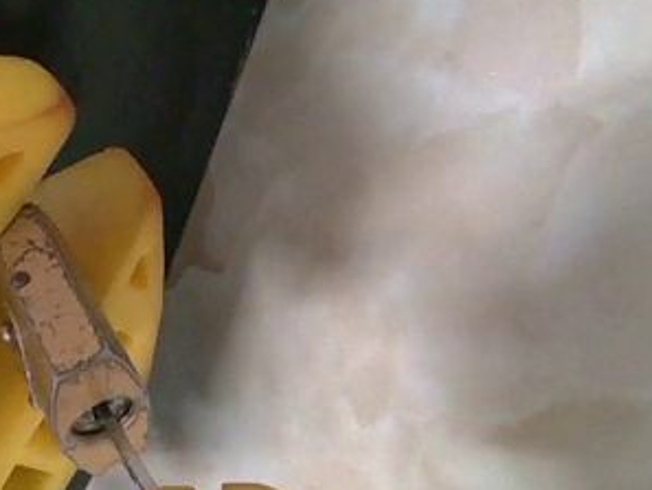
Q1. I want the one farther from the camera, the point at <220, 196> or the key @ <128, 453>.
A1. The point at <220, 196> is farther.

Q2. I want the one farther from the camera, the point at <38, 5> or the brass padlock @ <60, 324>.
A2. The point at <38, 5> is farther.

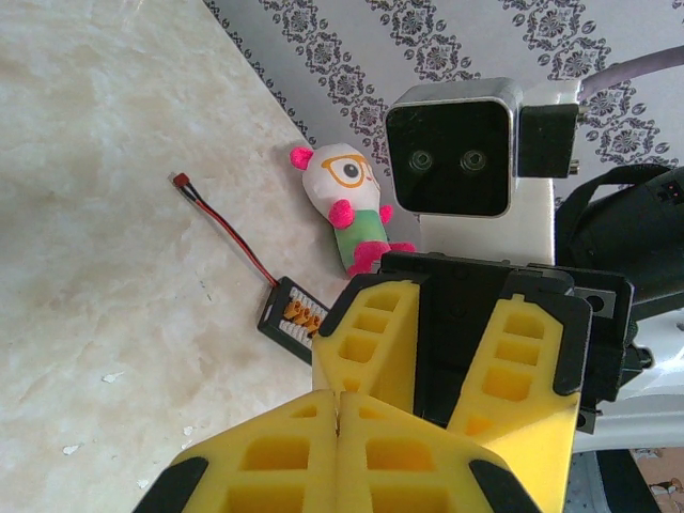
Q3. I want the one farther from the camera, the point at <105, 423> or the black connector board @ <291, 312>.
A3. The black connector board @ <291, 312> is farther.

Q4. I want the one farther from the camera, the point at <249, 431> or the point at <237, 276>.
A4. The point at <237, 276> is farther.

